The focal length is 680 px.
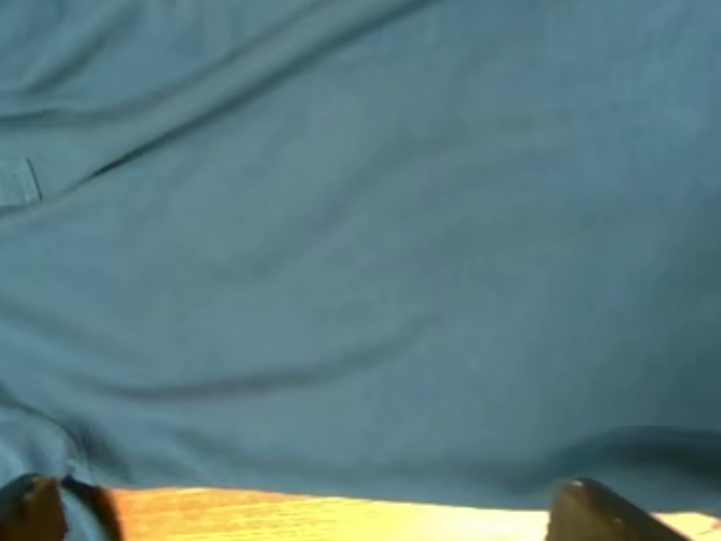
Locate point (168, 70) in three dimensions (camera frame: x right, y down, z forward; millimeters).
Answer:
(-118, -123, 408)

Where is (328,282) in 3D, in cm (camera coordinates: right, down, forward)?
(-1.9, 0.6, 38.3)

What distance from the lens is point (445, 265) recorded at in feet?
1.175

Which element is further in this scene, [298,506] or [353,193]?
[298,506]

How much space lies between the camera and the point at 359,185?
1.216ft

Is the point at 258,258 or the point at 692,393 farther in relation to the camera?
the point at 258,258

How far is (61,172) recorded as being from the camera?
1.466 feet

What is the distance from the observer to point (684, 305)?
320mm

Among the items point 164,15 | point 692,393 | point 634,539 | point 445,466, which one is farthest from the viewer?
point 164,15

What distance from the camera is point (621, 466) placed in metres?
0.335

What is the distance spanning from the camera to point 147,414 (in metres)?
0.437

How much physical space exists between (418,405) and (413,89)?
16.7cm

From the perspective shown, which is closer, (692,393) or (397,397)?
(692,393)

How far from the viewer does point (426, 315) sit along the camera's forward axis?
36.4cm

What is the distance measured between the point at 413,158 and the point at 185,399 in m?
0.208

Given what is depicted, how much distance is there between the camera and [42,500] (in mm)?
87

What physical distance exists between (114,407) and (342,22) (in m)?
0.287

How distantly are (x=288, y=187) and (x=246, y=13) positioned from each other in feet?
0.340

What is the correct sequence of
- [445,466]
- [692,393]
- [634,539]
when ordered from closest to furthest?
[634,539]
[692,393]
[445,466]

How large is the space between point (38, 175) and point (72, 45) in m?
0.093

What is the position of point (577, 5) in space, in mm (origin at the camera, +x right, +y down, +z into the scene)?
(100, -124, 324)

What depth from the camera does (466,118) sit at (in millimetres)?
347

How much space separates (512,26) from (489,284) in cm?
12.7
